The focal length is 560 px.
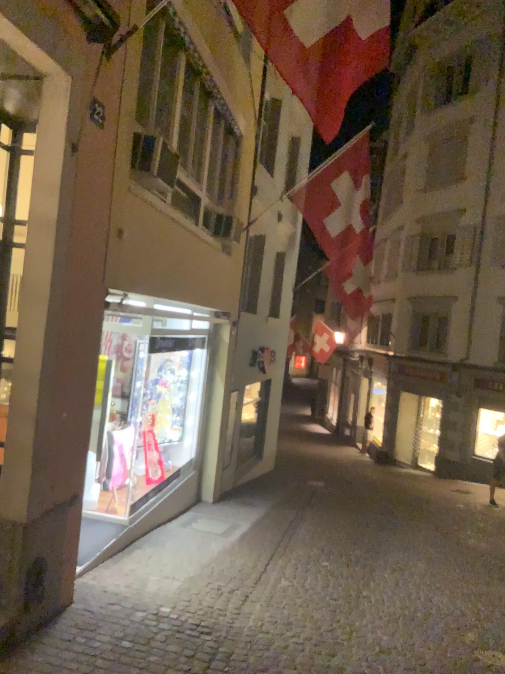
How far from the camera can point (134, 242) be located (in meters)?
4.74

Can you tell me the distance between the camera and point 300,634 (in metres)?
4.11

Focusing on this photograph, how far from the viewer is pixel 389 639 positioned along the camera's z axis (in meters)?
4.18

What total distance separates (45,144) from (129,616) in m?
3.27

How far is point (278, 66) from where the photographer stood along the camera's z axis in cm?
364

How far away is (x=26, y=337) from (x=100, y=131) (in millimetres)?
1480

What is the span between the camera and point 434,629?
14.5ft

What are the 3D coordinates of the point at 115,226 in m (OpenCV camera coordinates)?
(-1.08, -0.82, 4.48)

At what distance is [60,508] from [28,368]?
40.7 inches

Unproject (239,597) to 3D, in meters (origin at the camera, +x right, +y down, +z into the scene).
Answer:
(-0.10, 2.21, 4.65)

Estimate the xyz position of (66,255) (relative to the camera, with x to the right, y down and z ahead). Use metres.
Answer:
(-1.19, -0.47, 3.61)

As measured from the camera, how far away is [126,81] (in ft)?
13.8

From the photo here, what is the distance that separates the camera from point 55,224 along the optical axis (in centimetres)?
349

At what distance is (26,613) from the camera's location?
3631 mm

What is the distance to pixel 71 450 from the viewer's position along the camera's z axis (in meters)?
3.91
